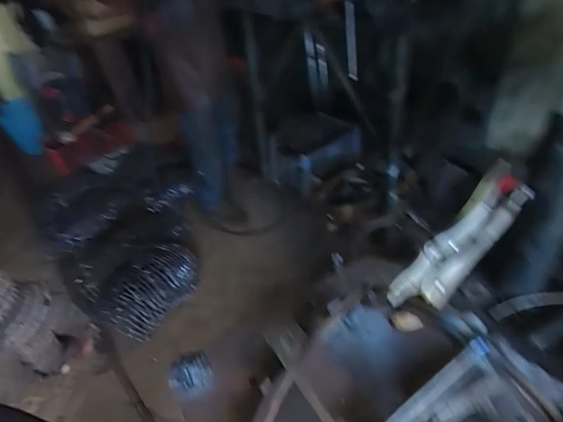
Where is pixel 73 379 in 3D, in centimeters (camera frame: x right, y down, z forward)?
(-70.6, 57.3, 125.0)

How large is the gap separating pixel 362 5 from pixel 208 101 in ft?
2.947

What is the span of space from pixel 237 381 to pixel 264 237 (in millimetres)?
1400

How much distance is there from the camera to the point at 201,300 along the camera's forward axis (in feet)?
4.739

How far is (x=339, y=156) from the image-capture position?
6.433ft

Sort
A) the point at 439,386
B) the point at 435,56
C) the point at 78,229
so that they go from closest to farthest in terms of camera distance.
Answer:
1. the point at 439,386
2. the point at 435,56
3. the point at 78,229

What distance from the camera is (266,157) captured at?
80.47 inches

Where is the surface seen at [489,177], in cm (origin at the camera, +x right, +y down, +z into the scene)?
(18.7, -3.0, 33.2)

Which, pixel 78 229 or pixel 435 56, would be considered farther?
pixel 78 229

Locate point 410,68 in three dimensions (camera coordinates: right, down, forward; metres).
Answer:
(0.539, -0.600, 1.548)

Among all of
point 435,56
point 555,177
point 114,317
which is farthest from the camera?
point 435,56

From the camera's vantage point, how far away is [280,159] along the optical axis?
1999 mm

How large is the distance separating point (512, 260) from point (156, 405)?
3.781 ft

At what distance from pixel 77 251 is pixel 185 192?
56.5 centimetres

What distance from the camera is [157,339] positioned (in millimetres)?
1326

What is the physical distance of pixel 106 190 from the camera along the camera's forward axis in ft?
6.522

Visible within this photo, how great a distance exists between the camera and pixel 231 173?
2.033 metres

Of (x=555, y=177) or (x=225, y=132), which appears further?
(x=225, y=132)

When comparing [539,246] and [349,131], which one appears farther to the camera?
[349,131]

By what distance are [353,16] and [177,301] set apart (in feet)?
3.811

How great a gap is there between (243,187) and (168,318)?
0.869 m

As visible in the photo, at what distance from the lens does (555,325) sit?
0.380 metres

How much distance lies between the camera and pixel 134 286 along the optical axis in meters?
1.388
